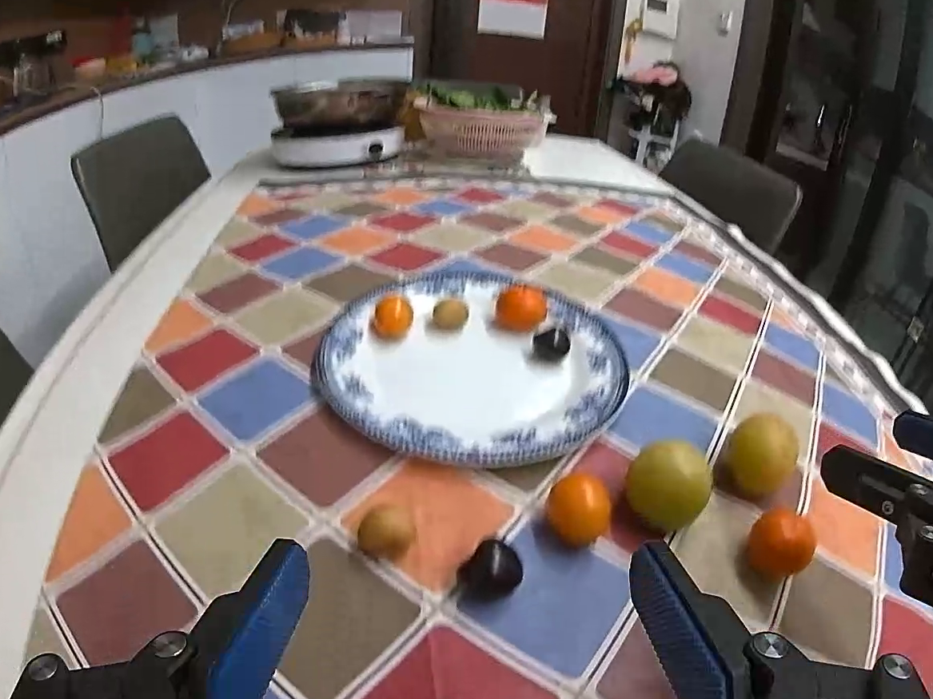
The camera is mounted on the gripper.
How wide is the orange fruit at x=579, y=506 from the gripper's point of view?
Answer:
3.3 centimetres
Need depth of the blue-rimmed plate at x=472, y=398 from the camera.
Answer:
31.9 centimetres
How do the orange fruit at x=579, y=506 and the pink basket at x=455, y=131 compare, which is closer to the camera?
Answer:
the orange fruit
